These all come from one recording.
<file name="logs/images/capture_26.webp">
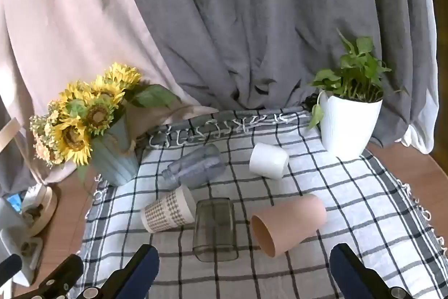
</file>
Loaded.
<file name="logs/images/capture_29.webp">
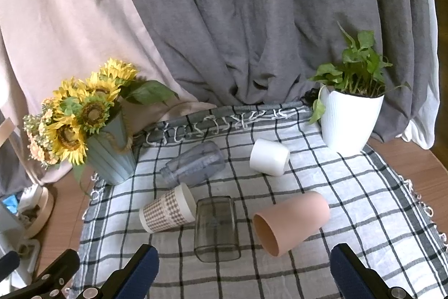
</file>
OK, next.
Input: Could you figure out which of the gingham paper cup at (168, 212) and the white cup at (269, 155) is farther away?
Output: The more distant is the white cup.
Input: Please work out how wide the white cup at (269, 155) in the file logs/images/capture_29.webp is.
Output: 0.072 meters wide.
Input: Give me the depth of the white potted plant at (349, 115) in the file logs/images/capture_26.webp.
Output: It's about 0.388 meters away.
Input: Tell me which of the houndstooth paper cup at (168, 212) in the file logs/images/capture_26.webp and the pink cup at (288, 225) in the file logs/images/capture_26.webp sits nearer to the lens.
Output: Should be the pink cup.
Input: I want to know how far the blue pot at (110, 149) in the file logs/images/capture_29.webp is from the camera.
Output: Approximately 0.411 meters.
